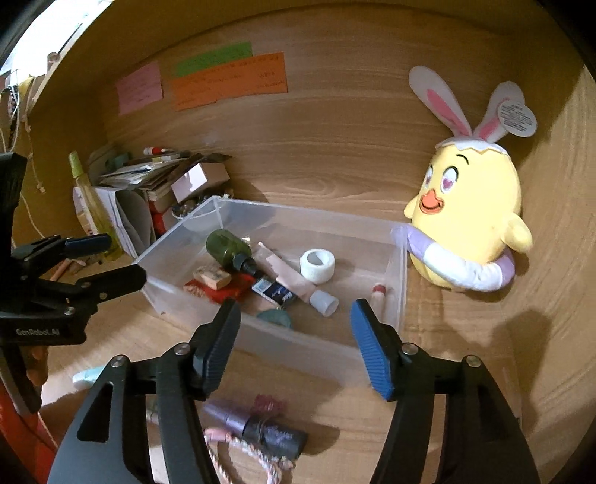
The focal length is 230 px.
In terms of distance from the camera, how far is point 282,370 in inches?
7.50

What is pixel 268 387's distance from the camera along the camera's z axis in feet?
0.584

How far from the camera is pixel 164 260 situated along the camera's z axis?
0.790 ft

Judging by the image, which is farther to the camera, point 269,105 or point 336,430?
point 269,105

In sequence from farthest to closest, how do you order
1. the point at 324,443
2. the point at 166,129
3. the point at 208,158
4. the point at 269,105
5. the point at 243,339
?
the point at 166,129
the point at 208,158
the point at 269,105
the point at 243,339
the point at 324,443

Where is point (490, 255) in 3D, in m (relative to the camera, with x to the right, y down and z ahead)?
(0.192, 0.008, 0.163)

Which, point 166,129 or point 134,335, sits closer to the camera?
point 134,335

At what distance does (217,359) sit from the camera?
0.073 meters

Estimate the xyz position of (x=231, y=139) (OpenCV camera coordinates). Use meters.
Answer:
(-0.103, -0.180, 0.342)

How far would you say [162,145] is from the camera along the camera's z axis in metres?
0.374

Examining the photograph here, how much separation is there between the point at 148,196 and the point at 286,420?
0.369 meters

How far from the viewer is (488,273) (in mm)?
155

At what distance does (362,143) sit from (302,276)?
0.205 meters

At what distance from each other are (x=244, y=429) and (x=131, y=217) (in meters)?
0.338

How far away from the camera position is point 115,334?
217mm

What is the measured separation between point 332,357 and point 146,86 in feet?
1.720

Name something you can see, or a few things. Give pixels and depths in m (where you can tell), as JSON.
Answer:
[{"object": "yellow bunny-eared plush", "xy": [469, 220], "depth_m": 0.170}, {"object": "purple tube", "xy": [257, 428], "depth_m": 0.127}, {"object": "clear plastic bin", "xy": [398, 268]}, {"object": "white tape roll", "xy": [317, 265], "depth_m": 0.276}, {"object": "dark green bottle", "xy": [227, 248], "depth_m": 0.271}, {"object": "red packet", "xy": [223, 292]}]

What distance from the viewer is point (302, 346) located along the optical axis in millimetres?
145
